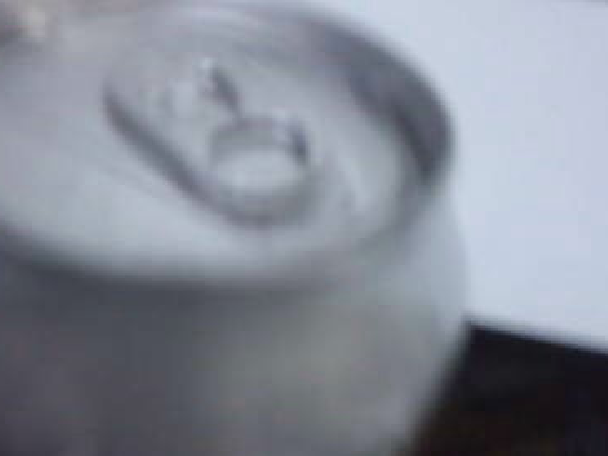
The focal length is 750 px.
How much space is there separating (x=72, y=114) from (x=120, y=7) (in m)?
0.030

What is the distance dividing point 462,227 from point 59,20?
0.082m

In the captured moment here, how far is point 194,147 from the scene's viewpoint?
0.146 m

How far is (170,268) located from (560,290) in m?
0.080

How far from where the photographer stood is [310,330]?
16.2 cm

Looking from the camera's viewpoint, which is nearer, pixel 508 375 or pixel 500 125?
pixel 500 125

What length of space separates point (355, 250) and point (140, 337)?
0.050 m

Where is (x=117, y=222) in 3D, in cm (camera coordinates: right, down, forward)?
(-3.9, -0.1, 15.8)

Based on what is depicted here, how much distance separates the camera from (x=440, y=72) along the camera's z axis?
0.127 m

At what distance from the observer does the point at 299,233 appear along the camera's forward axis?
0.505 ft

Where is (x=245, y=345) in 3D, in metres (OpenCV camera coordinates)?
(-0.013, 0.025, 0.161)

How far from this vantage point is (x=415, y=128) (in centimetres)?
13.4

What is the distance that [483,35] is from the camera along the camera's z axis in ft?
0.400

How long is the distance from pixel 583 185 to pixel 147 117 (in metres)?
0.081

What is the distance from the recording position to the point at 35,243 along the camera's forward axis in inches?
6.30

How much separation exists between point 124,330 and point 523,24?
0.323ft

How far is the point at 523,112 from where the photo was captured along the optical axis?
12.9 cm

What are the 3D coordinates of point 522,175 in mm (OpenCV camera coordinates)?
(39, -9, 136)

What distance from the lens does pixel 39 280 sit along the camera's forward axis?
0.161 meters
